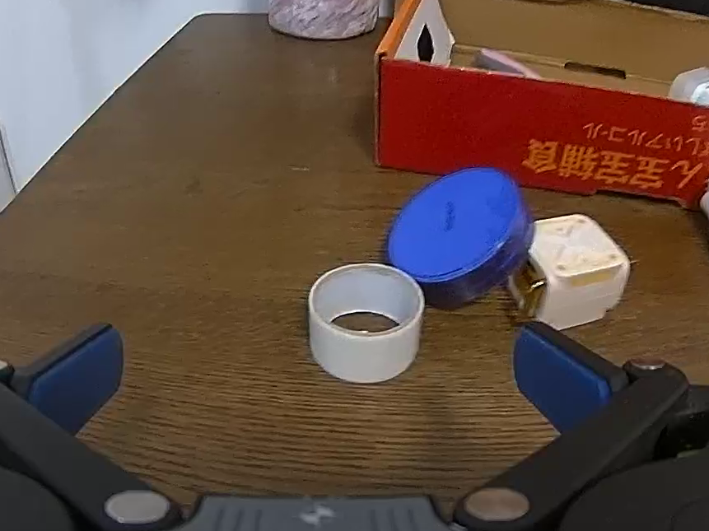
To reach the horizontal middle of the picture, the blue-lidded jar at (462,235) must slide left.
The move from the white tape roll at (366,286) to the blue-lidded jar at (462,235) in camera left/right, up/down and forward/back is 40 millimetres to the right, 21 millimetres up and 2 millimetres back.
